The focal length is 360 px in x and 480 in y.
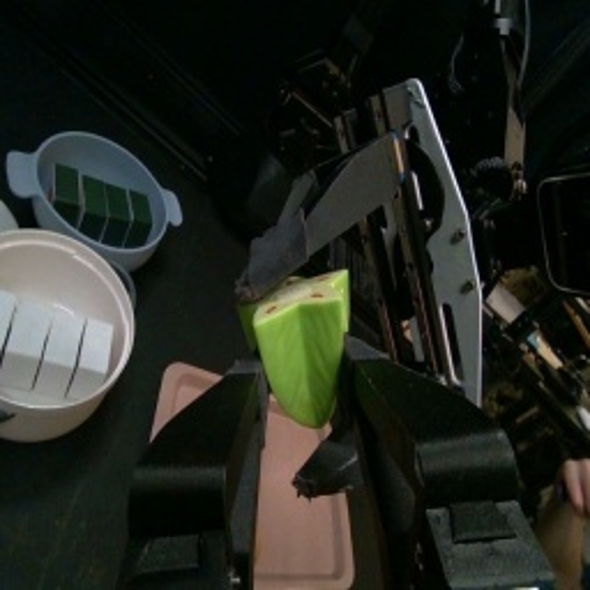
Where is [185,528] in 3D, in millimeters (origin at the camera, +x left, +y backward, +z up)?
(21, -69, -34)

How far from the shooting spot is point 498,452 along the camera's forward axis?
0.072 m

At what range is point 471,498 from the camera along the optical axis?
0.234ft

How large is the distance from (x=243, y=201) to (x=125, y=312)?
0.252 meters

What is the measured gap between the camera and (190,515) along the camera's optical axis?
69 millimetres

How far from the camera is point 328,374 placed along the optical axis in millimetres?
117

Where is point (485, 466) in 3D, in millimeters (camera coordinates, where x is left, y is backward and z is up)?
(-38, -71, -25)

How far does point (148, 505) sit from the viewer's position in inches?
2.72

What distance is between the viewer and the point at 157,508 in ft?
0.227

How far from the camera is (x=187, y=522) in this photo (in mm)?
69

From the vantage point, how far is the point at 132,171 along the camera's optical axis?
0.396 metres
